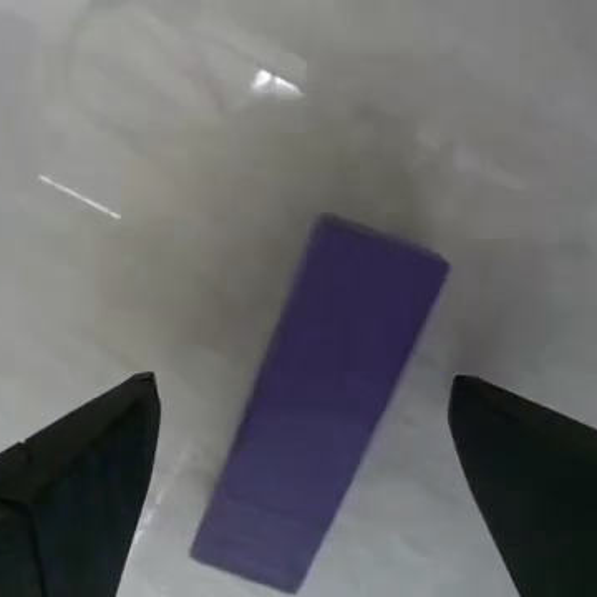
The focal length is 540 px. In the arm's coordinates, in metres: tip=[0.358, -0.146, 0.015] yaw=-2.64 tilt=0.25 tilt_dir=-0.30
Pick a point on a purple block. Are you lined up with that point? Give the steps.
Purple block: at (324, 402)
Spot straight below the gripper: (308, 397)
Offset right in the image ≈ 0.004 m
Offset up in the image ≈ 0.000 m
Image right, in the arm's axes = (cos(yaw), sin(yaw)) = (cos(-2.64), sin(-2.64)) = (-0.877, -0.481)
Image up, in the arm's axes = (-sin(yaw), cos(yaw)) = (0.481, -0.877)
Move = offset right · image right + offset up · image up = 0.004 · (-0.877, -0.481) + 0.000 · (0.481, -0.877) = (-0.004, -0.002) m
New position = tip + move = (0.358, -0.146) + (-0.004, -0.002) = (0.354, -0.148) m
Distance to move = √((-0.004)² + (-0.002)²) = 0.004 m
Lined up (within 0.02 m)? 0.004 < 0.02, so yes
